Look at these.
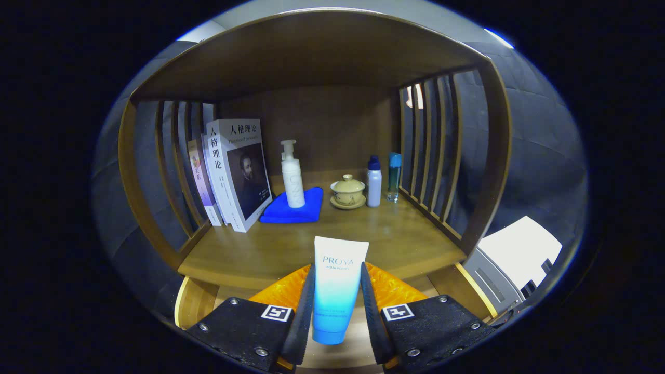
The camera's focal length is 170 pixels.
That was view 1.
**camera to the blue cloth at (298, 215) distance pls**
The depth is 36.6 cm.

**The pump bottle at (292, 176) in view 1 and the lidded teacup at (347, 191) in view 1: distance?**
It's about 13.0 cm.

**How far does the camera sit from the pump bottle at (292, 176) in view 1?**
It's roughly 38.0 cm from the lens.

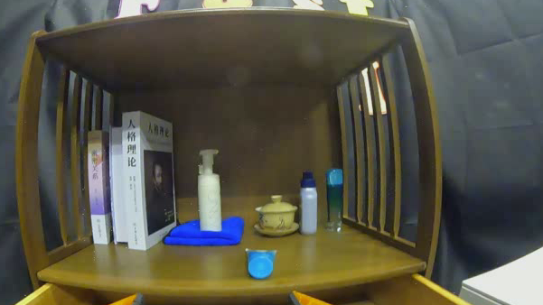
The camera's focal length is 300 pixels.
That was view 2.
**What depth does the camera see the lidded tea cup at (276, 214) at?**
Roughly 54.6 cm.

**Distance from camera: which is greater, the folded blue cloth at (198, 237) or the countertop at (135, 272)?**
I'd go with the folded blue cloth.

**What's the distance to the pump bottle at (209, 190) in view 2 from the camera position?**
Estimated at 55.8 cm.

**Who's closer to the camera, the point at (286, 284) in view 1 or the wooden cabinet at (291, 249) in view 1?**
Going with the point at (286, 284) in view 1.

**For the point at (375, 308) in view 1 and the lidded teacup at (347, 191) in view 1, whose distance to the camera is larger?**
My answer is the lidded teacup at (347, 191) in view 1.

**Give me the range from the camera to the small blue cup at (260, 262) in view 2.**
Looks like 34.3 cm.

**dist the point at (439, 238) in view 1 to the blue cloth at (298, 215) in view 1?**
I'd say 30.0 cm.

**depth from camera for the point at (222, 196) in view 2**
66.4 cm from the camera.

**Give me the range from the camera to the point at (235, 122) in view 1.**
About 27.2 cm.

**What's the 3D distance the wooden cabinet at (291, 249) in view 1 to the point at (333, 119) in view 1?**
Straight line: 38.5 cm.

